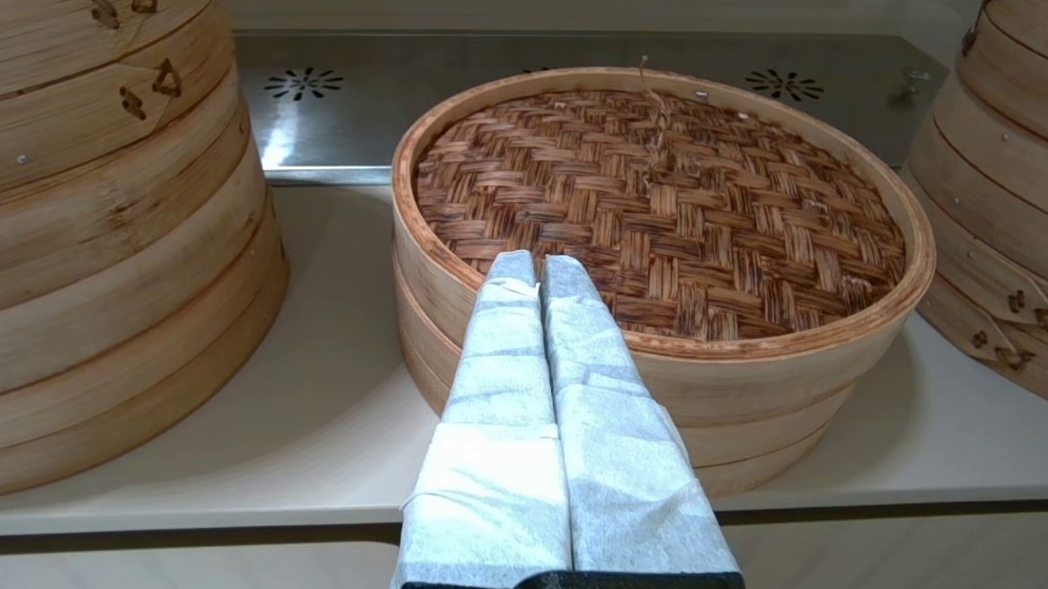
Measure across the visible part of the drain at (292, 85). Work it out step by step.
Actual span ≈ 7.7 cm
Edge pixels: (264, 88), (344, 80)
Span in the image = √((344 - 264)² + (88 - 80)²) = 80 px
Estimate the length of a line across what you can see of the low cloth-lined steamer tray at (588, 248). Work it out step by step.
Actual span ≈ 23.5 cm
Edge pixels: (394, 186), (887, 344)
Span in the image = √((887 - 394)² + (344 - 186)²) = 518 px
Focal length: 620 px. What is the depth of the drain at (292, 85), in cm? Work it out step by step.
Distance = focal length × actual span / span in the image = 620 × 7.7 / 80 = 59.7 cm
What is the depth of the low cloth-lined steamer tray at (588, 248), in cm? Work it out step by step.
Distance = focal length × actual span / span in the image = 620 × 23.5 / 518 = 28.1 cm
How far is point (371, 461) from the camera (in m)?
0.326
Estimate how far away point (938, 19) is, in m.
0.735
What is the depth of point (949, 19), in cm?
73.6
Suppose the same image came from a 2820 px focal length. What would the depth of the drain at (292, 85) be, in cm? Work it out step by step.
Distance = focal length × actual span / span in the image = 2820 × 7.7 / 80 = 271.4 cm
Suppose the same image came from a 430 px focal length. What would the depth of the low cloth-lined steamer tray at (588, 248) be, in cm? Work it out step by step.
Distance = focal length × actual span / span in the image = 430 × 23.5 / 518 = 19.5 cm
